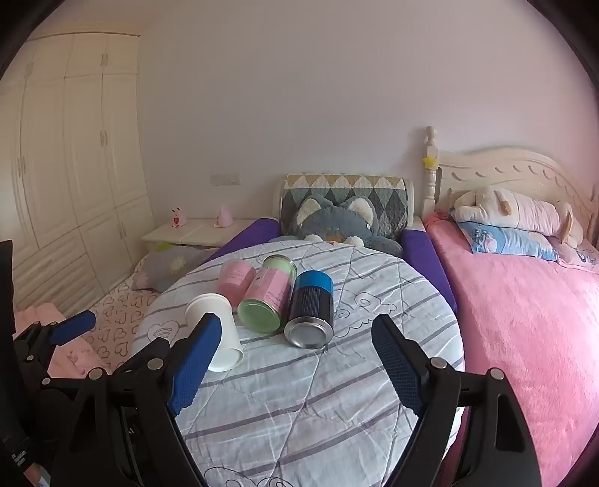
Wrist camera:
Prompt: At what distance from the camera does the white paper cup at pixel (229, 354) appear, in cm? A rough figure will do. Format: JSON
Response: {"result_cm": 25}

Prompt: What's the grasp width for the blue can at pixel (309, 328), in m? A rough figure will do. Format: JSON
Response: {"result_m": 0.06}

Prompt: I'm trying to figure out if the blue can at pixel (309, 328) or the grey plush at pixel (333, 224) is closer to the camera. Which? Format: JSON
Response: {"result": "blue can"}

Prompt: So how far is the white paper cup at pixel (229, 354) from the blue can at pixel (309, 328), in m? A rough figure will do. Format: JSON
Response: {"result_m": 0.10}

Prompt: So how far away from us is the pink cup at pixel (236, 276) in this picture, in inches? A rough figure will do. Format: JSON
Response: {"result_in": 15}

